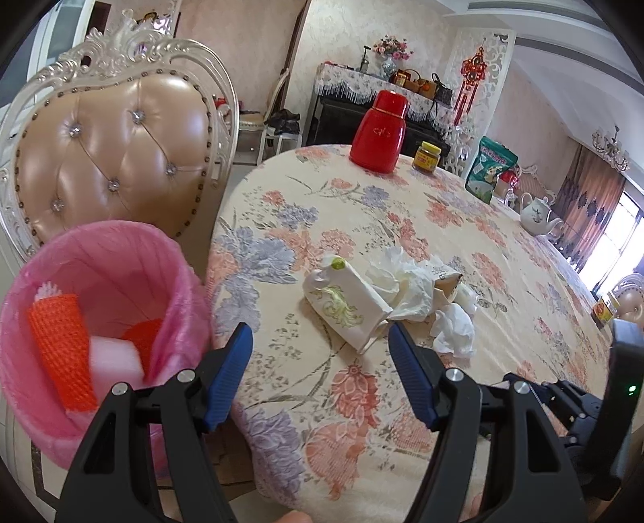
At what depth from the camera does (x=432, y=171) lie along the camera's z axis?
78.9cm

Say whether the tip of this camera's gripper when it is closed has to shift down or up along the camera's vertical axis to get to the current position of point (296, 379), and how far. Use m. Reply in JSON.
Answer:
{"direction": "down", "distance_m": 0.056}

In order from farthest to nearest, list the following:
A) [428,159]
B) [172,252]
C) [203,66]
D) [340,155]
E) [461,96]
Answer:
[461,96], [428,159], [340,155], [203,66], [172,252]

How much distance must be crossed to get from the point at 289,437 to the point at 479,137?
9.175 feet

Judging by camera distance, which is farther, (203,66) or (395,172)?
(395,172)

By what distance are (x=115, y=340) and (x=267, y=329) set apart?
19.7cm

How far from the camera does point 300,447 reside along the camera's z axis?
140mm

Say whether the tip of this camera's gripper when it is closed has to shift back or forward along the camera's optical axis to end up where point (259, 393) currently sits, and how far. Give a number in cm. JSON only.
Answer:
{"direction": "forward", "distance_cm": 3.5}

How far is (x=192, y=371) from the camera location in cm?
7.3

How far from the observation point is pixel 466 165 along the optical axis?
7.018ft

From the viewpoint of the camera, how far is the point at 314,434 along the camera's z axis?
0.150 meters

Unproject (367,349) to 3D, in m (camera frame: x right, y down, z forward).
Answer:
(0.044, 0.079, 0.218)

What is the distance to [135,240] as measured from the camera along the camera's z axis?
0.211m

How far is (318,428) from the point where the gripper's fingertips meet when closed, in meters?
0.089

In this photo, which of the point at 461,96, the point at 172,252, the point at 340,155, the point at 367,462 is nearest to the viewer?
the point at 367,462

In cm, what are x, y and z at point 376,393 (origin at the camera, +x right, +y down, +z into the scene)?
(4.7, 10.8, 18.6)

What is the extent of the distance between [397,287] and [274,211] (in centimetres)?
21.5

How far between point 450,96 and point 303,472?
10.453 ft

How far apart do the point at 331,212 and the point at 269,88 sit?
12.139ft

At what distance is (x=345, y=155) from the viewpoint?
691 millimetres

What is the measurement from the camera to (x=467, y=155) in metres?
2.137

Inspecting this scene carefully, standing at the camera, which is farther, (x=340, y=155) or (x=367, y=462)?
(x=340, y=155)

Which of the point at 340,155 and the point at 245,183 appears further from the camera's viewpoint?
the point at 340,155

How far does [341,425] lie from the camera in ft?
0.523

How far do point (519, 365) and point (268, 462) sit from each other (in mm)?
320

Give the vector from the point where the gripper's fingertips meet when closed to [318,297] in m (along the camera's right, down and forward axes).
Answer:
(-0.001, -0.006, 0.093)

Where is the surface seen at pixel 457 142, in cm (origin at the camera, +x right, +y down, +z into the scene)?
(152.8, -136.9, 223.2)
